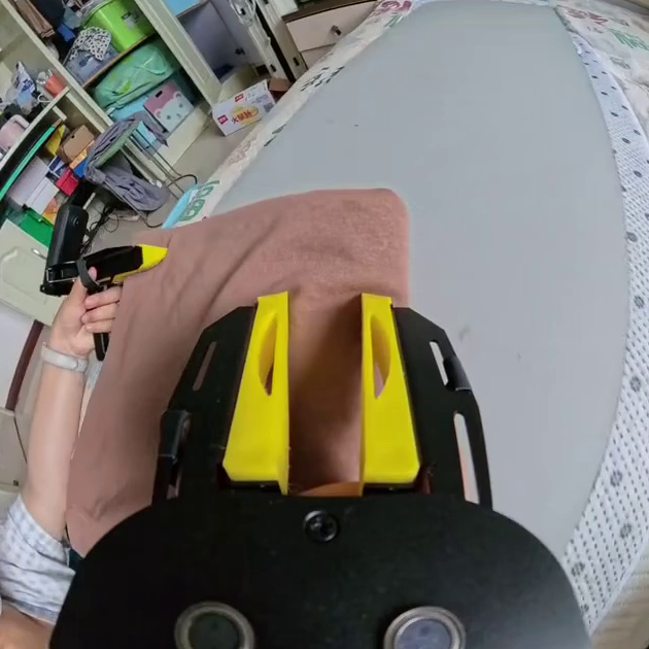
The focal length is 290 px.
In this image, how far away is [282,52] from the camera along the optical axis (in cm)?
126.6

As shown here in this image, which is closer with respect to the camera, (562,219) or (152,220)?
(562,219)

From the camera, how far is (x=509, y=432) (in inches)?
5.83

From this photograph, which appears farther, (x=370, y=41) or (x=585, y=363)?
(x=370, y=41)

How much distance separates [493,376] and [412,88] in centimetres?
45.5

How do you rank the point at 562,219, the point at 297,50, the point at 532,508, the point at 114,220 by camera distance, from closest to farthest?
the point at 532,508 → the point at 562,219 → the point at 297,50 → the point at 114,220

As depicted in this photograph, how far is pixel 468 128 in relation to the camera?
28.4cm

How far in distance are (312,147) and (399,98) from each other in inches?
6.45

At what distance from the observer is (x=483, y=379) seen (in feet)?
0.54

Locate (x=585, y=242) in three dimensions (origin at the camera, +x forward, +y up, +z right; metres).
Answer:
(0.185, 0.066, 0.226)

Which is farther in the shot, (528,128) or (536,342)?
(528,128)

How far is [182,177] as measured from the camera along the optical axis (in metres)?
1.60

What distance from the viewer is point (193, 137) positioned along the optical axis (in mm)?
1746

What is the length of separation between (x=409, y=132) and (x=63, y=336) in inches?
20.31

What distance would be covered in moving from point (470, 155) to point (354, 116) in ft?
0.66

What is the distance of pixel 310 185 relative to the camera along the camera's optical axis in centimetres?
33.3

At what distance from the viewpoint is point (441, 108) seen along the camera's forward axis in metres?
0.32

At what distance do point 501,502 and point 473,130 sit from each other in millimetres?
378

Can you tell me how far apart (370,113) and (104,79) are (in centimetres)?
207.9

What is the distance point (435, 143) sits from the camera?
11.51 inches

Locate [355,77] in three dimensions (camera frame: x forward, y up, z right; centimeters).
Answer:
(43.8, 47.4, 6.1)

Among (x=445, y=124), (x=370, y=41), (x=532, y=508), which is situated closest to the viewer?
(x=532, y=508)

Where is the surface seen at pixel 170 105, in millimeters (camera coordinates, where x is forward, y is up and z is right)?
(1562, 1552, -1124)
